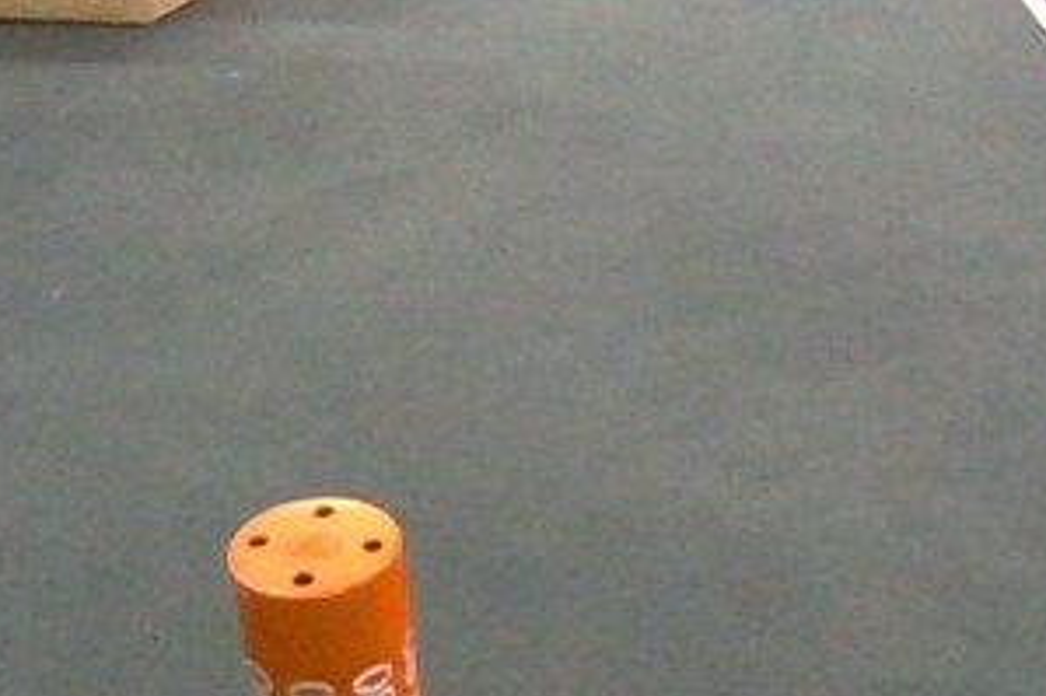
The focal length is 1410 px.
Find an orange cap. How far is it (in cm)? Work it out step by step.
Location: (323, 659)
Endpoints: (255, 668), (414, 642)
Size in the image = sqrt((414 - 255)^2 + (668 - 642)^2) = 161 px
Real size: about 4.2 cm
Distance from the camera = focal length * real size / size in the image = 1410 * 4.2 / 161 = 36.8 cm
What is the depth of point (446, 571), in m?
0.495
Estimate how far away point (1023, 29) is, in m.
1.207
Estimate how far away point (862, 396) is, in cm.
62.5
